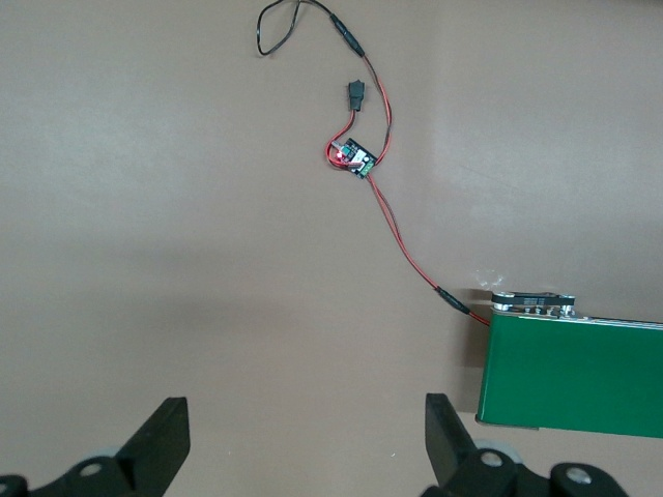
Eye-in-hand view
How far is the surface at x=186, y=480 from where the picture was taken? No need to be exact. Say it as you would aloud.
=> Six hundred twenty-three millimetres
please estimate depth for the surface at x=624, y=316
No need to be exact. Say it as you would aloud.
=> Five hundred eighty-six millimetres
Tell me the distance between the camera and the surface at x=86, y=86. No need to be exact. Say it as you would aloud.
=> Five hundred fifty-three millimetres
Tell me the distance between the camera and the surface at x=270, y=37. No need to be exact. Say it as you would aloud.
=> Five hundred forty-three millimetres
Give the 3D distance separating the surface at x=624, y=316 and the surface at x=186, y=480. No need to be exact. Say it as you would aloud.
=> Seven hundred ten millimetres
Please give distance of the surface at x=147, y=16 from the surface at x=86, y=86. No need to be exact. Say it as you would aloud.
=> One hundred twenty-nine millimetres
